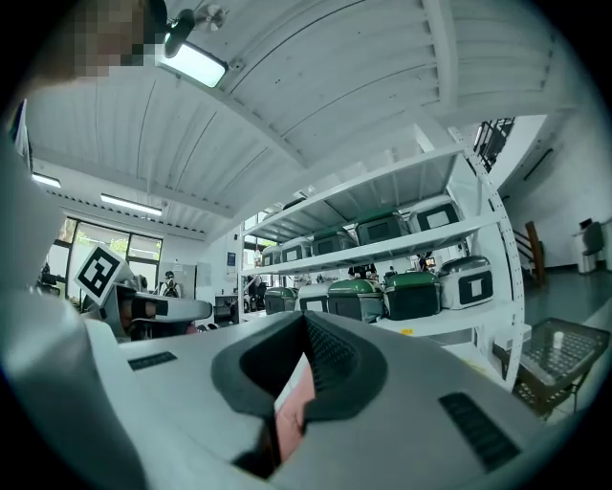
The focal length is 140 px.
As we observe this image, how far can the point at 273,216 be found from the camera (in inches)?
47.07

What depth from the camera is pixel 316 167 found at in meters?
1.729

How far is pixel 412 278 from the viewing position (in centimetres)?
64.7

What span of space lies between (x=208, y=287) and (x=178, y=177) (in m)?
2.927

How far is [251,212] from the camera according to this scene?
2.494 metres

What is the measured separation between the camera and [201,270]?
3.406 m

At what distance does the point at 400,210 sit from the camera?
1.136 metres

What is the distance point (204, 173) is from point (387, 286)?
2.576m

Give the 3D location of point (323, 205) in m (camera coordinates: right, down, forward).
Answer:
(0.130, -0.283, 1.069)

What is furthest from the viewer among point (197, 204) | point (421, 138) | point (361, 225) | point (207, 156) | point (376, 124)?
point (197, 204)

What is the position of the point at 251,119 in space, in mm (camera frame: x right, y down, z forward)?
(-537, -1195, 1096)

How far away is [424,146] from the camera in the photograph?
1.038 metres

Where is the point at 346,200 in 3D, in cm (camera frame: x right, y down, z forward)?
(29.9, -31.4, 103.4)

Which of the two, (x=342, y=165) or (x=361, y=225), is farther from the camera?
(x=342, y=165)

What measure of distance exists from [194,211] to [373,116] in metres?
3.621

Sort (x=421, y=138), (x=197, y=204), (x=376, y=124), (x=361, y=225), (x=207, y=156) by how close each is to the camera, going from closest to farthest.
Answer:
(x=361, y=225) → (x=421, y=138) → (x=376, y=124) → (x=207, y=156) → (x=197, y=204)

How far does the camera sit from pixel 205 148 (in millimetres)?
1388

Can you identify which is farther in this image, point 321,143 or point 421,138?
point 321,143

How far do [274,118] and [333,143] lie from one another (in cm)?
75.5

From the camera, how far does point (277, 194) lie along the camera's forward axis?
2.175 m

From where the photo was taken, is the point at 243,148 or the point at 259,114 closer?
the point at 259,114

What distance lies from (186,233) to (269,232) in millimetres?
3501

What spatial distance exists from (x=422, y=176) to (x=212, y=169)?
2414mm
